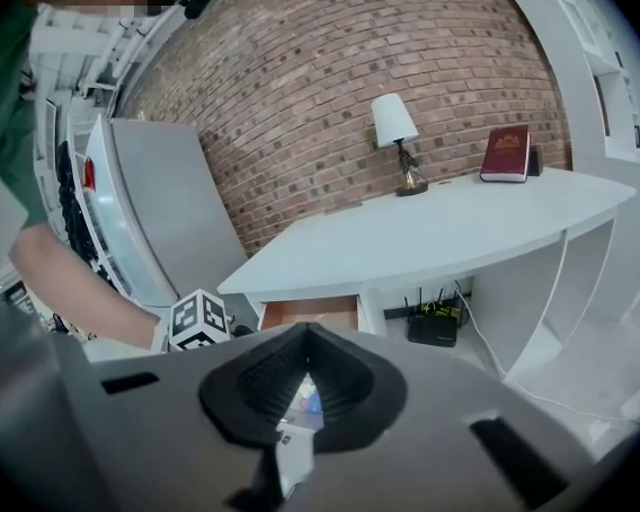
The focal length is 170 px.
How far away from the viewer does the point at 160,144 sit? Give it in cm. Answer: 49.3 centimeters
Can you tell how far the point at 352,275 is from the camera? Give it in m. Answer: 0.279 meters
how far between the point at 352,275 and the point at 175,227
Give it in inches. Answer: 29.8 inches
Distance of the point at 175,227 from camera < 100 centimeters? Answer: Yes
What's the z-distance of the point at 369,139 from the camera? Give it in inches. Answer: 25.4 inches
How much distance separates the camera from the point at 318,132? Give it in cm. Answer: 67.0 centimeters
